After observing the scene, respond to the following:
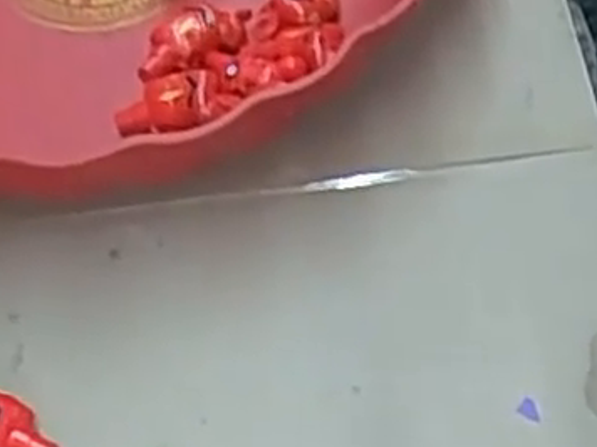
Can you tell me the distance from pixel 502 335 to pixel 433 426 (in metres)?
0.031

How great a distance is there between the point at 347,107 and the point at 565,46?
0.071 meters

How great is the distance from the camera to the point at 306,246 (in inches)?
13.34

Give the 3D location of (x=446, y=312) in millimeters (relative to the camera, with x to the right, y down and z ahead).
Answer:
(39, 24, 322)

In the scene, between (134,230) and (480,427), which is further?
(134,230)

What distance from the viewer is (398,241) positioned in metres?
0.336

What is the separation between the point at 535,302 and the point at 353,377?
0.053 meters

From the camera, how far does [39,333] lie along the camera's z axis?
333 millimetres

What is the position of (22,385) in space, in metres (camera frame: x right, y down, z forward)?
(-0.072, 0.042, 0.325)

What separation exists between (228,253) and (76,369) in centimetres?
5.1

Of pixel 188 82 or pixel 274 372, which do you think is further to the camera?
pixel 188 82

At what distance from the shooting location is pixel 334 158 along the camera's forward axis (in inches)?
13.74

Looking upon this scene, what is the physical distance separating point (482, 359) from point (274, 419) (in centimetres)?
5.6

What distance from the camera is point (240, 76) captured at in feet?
1.169

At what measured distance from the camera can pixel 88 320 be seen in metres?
0.333

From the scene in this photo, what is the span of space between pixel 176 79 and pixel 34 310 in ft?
0.252

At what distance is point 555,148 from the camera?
0.347m

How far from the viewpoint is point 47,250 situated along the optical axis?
349mm

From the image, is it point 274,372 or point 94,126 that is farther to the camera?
point 94,126

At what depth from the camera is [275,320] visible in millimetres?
327

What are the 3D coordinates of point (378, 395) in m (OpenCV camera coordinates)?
(0.020, 0.044, 0.310)
